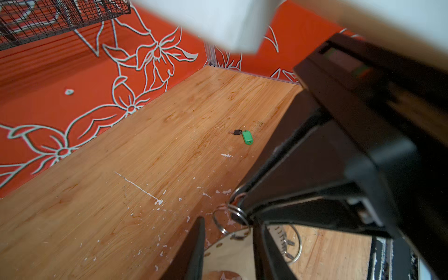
Query: Lateral offset direction of the green-tagged key located at (x=248, y=138) relative to the TCP: left or right? Tell me briefly.
Result: Looks like right.
Query: please estimate depth for the green-tagged key located at (x=248, y=138)
Tell me briefly.
Result: Estimated at 16.5 in.
